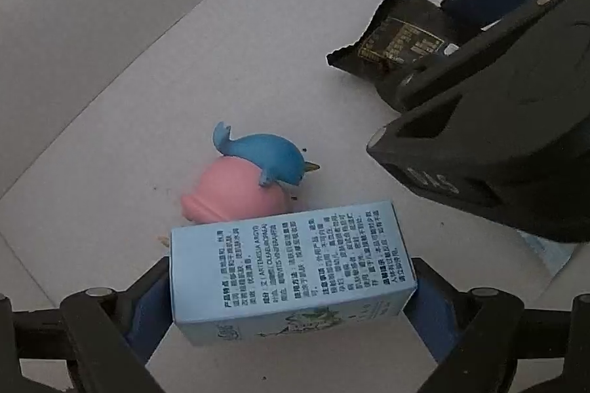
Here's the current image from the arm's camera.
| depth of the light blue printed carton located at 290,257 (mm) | 125 |
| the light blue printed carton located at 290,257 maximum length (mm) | 62 |
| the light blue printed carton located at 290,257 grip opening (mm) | 32 |
